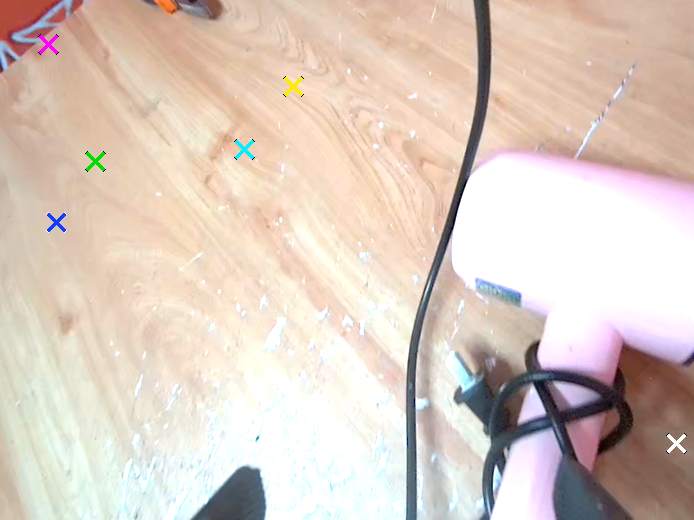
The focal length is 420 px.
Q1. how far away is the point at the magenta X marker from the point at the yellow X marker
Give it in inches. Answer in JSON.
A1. {"answer_in": 14}

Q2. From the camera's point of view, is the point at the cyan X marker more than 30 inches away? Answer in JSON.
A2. {"answer": false}

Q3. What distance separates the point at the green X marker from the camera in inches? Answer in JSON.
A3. {"answer_in": 18}

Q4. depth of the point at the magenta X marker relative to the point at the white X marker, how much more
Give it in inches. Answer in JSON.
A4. {"answer_in": 14}

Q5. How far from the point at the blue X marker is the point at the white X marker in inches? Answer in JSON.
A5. {"answer_in": 20}

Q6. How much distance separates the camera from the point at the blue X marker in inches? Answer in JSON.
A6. {"answer_in": 17}

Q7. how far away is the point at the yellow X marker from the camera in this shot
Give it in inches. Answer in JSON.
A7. {"answer_in": 16}

